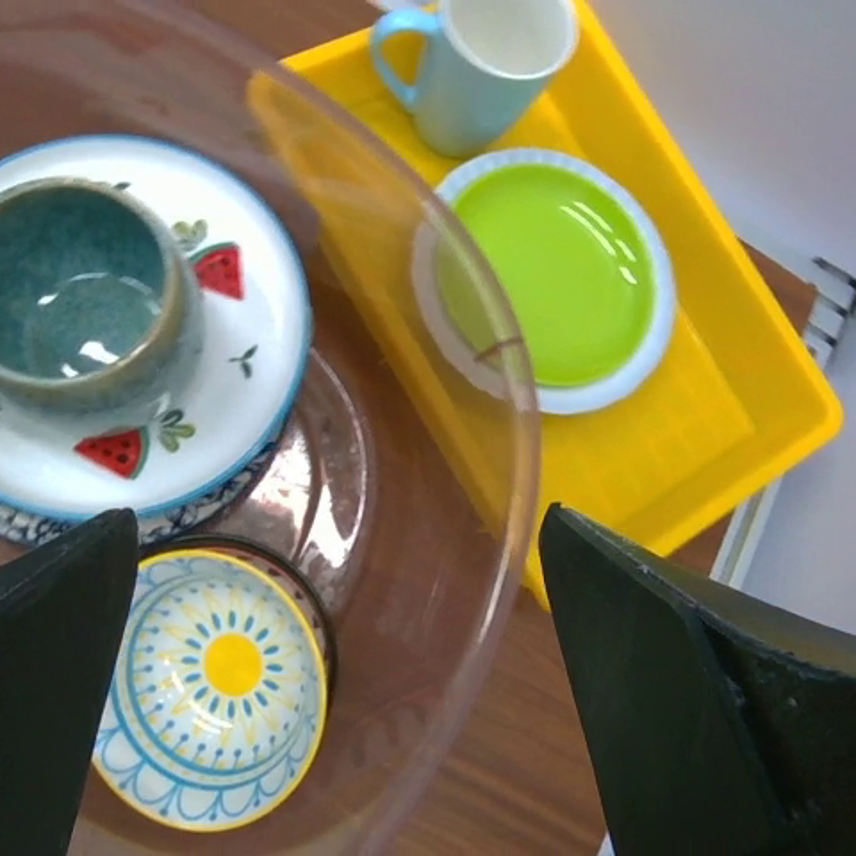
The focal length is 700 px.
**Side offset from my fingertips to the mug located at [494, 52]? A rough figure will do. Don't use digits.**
Right eighty-nine millimetres.

